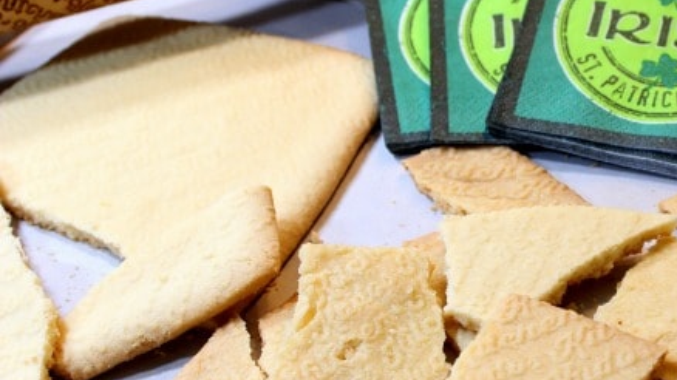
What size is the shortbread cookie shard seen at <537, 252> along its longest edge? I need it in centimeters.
around 9.4 cm
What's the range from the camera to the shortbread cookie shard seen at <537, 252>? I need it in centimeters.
around 68.3 cm
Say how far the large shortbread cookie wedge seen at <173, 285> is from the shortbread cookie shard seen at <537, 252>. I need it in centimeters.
around 14.9 cm
